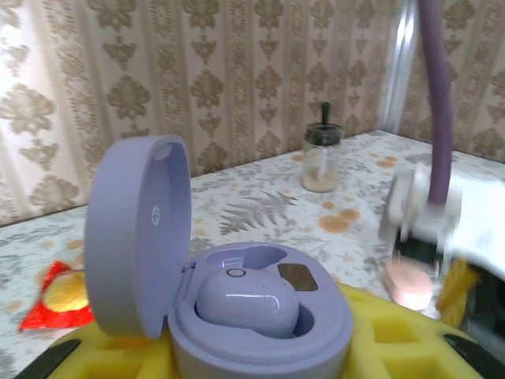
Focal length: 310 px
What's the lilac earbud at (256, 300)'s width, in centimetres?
1.3 centimetres
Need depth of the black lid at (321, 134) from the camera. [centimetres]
50.1 centimetres
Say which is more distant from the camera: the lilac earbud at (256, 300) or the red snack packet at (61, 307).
The red snack packet
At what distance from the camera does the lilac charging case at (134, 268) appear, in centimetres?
4.7 centimetres
